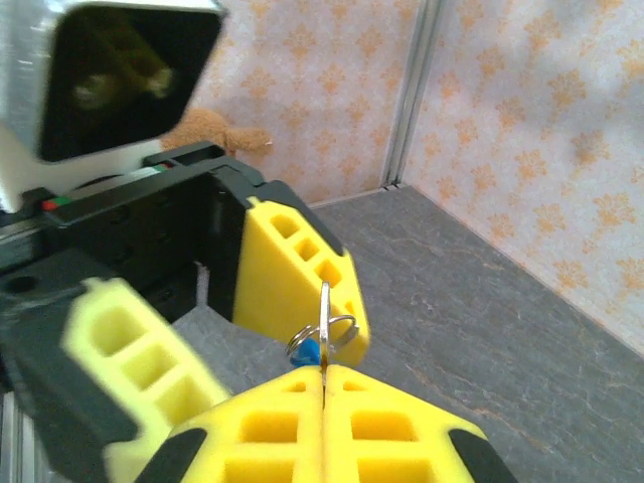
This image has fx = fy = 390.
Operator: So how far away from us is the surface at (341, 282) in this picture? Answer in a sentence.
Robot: In camera coordinates, the surface at (341, 282) has a depth of 14.1 cm.
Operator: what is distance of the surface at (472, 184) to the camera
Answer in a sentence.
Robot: Along the camera's viewing axis, the surface at (472, 184) is 75.7 cm out.
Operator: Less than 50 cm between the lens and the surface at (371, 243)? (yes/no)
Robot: No.
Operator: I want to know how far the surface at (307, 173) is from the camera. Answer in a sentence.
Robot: The range from the camera to the surface at (307, 173) is 81.7 cm.
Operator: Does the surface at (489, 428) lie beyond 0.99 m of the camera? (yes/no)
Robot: No.
